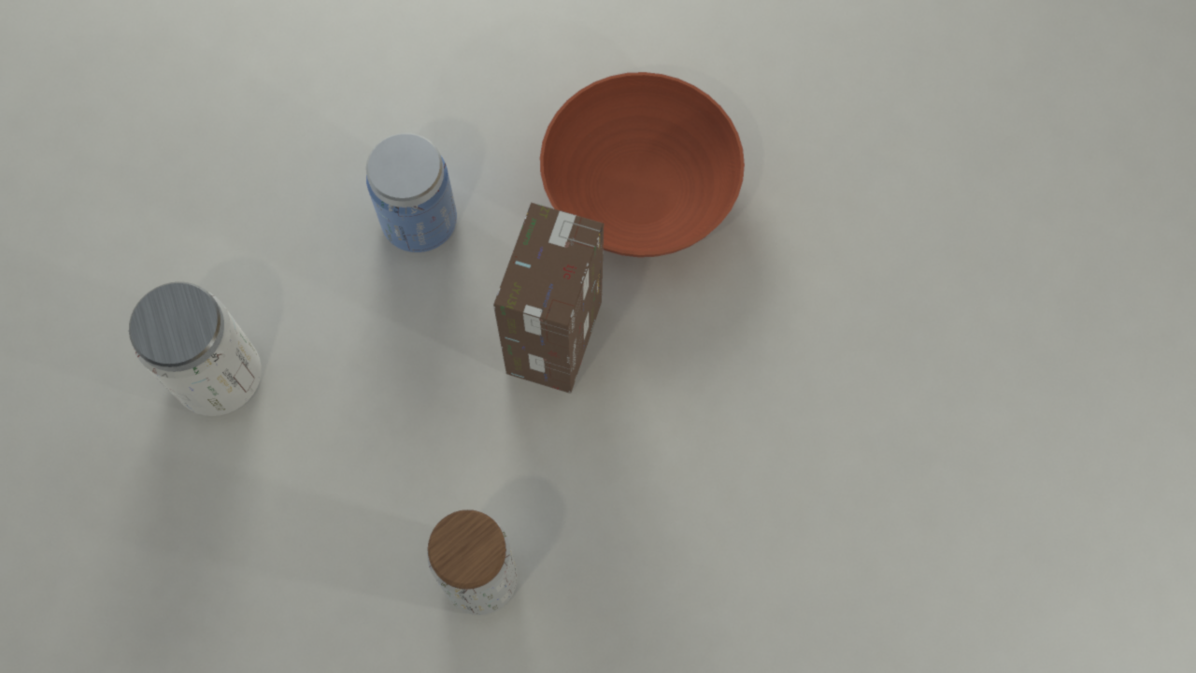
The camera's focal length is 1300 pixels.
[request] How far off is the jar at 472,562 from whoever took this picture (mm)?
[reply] 921 millimetres from the camera.
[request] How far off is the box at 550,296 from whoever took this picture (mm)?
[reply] 956 millimetres from the camera.
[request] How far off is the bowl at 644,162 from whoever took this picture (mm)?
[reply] 1173 millimetres from the camera.
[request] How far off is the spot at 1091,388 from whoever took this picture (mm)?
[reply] 1107 millimetres from the camera.
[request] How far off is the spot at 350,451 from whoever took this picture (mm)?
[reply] 1083 millimetres from the camera.
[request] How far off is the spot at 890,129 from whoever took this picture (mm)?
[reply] 1191 millimetres from the camera.
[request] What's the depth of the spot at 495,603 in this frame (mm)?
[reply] It's about 1002 millimetres away.
